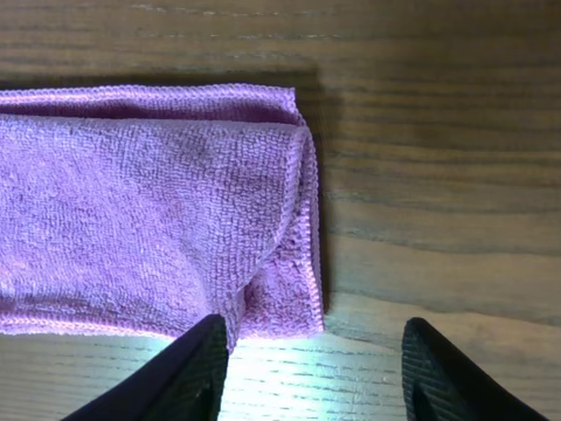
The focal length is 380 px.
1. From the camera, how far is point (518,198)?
About 13.9 cm.
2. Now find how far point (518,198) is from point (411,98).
About 5.6 cm.
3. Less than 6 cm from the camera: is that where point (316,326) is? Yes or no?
No.
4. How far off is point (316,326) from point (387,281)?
About 3.5 cm.
